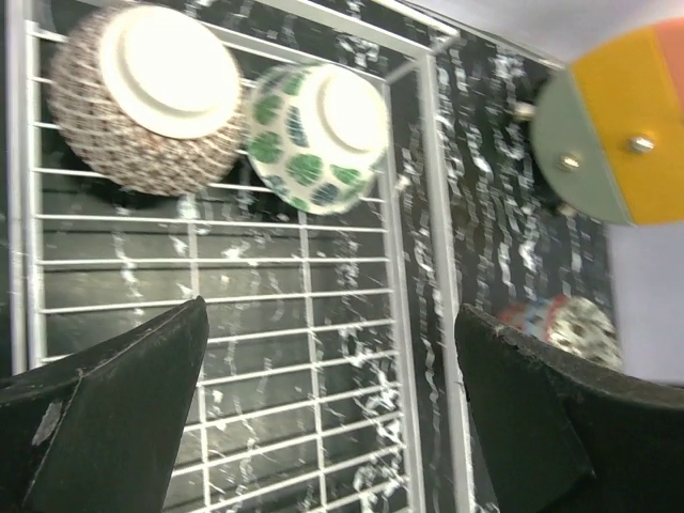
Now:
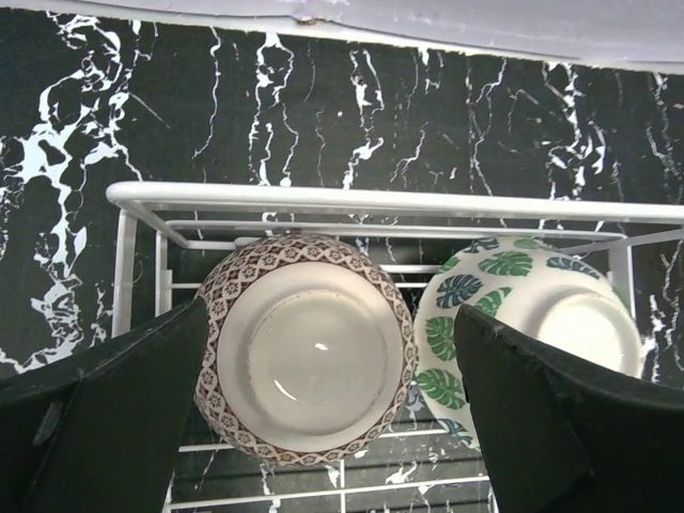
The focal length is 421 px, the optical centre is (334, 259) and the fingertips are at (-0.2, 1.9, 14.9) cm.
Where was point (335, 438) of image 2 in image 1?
[183, 125]
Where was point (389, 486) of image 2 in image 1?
[226, 260]
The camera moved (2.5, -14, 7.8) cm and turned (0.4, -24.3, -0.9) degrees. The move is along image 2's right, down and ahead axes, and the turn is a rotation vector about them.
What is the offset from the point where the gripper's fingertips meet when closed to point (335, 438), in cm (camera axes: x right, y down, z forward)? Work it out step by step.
Match in image 1: (183, 125)
Lens distortion: small
Corrected for the turn = (183, 125) rotated by (-0.4, 24.3, 0.9) degrees = (370, 135)
Parallax in y = 135 - 438 = -303 px
Pixels from centre = 135 - 259 = -124 px
Depth = (focal length * move down - pixels from centre * move ahead) / parallax = (421 * (-14) - (-124) * 7.8) / (-303) = (-5894 - (-967.2)) / (-303) = -4926.8 / (-303) = 16.3 cm
Right of the camera = (x - centre x) * depth / focal length = (335 - 334) * 16.3 / 421 = 0.0 cm
Down from the camera = (y - centre y) * depth / focal length = (438 - 259) * 16.3 / 421 = 6.9 cm
From the fingertips = (right, down, depth) - fingertips = (0.0, 6.9, 16.3) - (-0.2, 1.9, 14.9) = (0.2, 5.0, 1.4) cm
Is that point where the fingertips would close? no
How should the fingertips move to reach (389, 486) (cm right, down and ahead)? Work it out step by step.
Match in image 1: (226, 260)
Lens distortion: small
Corrected for the turn = (226, 260) rotated by (-0.4, 24.3, 0.9) degrees = (408, 263)
Parallax in y = 263 - 486 = -223 px
Pixels from centre = 263 - 259 = 4 px
Depth = (focal length * move down - pixels from centre * move ahead) / parallax = (421 * (-14) - 4 * 7.8) / (-223) = (-5894 - 31.2) / (-223) = -5925.2 / (-223) = 26.6 cm
Right of the camera ≈ 3.5 cm
Down from the camera ≈ 14.6 cm
From the fingertips = (right, down, depth) - fingertips = (3.5, 14.6, 26.6) - (-0.2, 1.9, 14.9) = (3.7, 12.7, 11.7) cm
Is that point where the fingertips would close? no
